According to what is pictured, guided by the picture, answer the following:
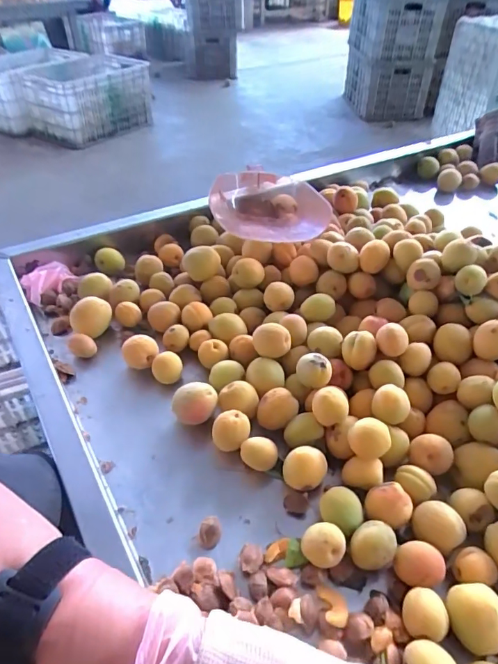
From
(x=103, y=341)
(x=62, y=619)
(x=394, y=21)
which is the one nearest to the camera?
(x=62, y=619)

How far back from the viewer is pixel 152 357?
0.509m

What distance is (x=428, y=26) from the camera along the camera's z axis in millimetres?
2237

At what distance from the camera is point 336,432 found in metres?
0.426

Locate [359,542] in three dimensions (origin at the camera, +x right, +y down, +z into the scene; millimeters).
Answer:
(85, 161, 352)

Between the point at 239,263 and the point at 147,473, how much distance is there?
276 mm

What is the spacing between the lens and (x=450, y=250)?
513 mm

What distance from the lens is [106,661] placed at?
227 mm

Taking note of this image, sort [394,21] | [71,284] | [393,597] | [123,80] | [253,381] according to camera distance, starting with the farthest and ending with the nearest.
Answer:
[123,80] → [394,21] → [71,284] → [253,381] → [393,597]

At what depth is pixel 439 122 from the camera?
2.057m

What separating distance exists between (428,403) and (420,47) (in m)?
2.401

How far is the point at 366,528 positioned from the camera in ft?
1.180

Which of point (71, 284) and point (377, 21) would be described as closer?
point (71, 284)

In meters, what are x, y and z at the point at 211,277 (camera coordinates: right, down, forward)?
(-0.050, -0.072, 0.603)

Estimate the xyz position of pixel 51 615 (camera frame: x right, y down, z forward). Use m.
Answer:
(-0.101, 0.144, 0.233)

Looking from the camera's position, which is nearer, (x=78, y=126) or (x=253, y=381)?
(x=253, y=381)

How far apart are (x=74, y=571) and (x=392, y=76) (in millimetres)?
2633

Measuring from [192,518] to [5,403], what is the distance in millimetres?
483

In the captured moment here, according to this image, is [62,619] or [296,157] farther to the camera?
[296,157]

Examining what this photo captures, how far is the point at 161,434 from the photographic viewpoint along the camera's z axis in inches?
17.97

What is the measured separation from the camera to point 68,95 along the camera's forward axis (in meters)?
2.076

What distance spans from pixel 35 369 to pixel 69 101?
81.86 inches

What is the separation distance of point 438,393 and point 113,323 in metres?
0.397
